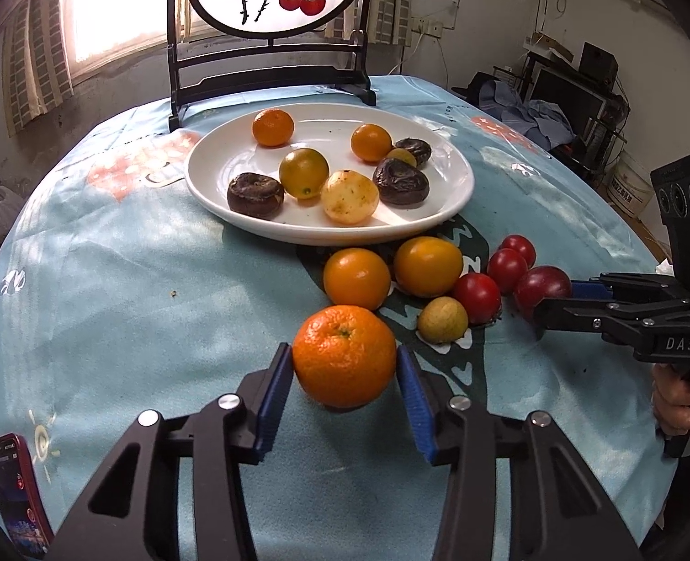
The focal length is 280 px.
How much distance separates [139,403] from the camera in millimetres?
106

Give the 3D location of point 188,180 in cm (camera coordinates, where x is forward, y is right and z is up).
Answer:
(17.3, -11.5, 7.3)

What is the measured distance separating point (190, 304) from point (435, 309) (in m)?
0.139

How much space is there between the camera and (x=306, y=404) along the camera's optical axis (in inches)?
4.80

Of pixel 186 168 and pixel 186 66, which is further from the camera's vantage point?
pixel 186 66

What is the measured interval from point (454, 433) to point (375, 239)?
0.114 meters

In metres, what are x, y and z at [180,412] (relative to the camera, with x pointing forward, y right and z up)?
(0.109, -0.080, -0.064)

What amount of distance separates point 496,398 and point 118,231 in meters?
0.296

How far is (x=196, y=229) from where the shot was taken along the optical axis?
0.185m

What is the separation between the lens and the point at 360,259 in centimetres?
14.5

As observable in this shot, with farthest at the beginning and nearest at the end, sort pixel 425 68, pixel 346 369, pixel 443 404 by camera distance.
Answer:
pixel 425 68 → pixel 346 369 → pixel 443 404

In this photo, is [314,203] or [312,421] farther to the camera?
[314,203]

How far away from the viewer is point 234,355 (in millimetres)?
133

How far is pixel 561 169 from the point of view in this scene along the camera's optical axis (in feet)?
1.196

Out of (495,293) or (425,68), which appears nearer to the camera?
(495,293)

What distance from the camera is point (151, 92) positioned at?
0.676 m

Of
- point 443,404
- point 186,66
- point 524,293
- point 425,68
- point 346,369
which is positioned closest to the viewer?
point 443,404

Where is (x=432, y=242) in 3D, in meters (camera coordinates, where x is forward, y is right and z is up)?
(0.154, 0.050, 0.022)

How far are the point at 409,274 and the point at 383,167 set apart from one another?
0.339 feet

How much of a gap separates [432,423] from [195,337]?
0.125m

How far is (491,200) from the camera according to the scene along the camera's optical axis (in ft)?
0.836

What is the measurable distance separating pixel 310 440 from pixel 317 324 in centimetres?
5.4

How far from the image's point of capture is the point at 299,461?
0.343 ft
